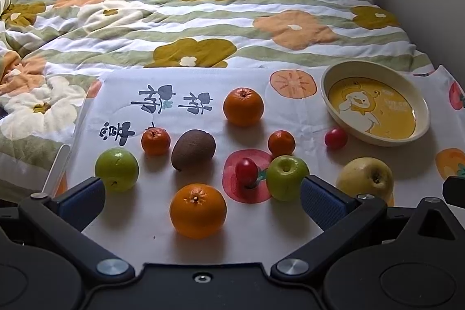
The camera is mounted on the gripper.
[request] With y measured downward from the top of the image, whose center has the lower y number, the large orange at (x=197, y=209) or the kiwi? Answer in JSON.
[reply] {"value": "the kiwi"}
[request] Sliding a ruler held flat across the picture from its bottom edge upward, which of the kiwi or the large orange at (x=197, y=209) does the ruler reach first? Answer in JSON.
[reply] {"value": "the large orange"}
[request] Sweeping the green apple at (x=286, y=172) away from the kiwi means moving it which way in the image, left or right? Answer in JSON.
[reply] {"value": "right"}
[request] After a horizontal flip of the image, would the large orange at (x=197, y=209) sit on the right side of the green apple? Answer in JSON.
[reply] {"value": "yes"}
